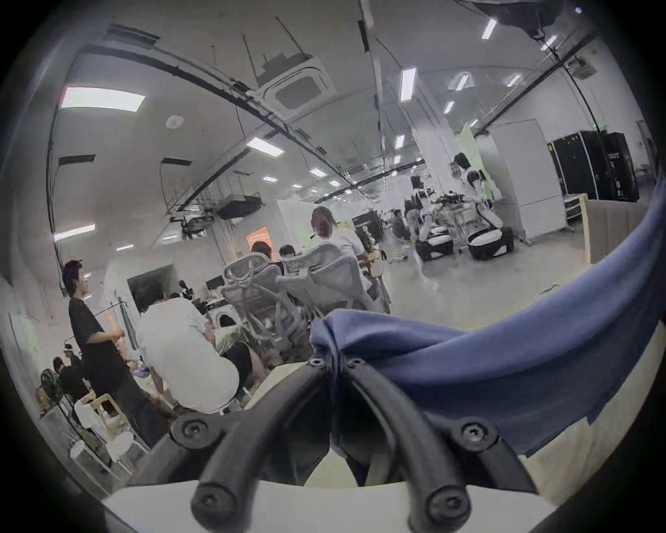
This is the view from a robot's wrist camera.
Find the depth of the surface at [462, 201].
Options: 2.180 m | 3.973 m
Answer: 2.180 m
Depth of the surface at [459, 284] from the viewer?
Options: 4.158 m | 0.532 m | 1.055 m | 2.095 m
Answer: 2.095 m
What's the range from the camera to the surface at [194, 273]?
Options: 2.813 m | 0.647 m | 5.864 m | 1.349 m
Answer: 5.864 m
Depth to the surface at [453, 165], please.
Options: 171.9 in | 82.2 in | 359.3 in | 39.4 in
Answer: 171.9 in
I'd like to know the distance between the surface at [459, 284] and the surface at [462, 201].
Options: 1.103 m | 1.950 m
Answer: 1.103 m
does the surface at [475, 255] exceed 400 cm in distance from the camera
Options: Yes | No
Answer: No
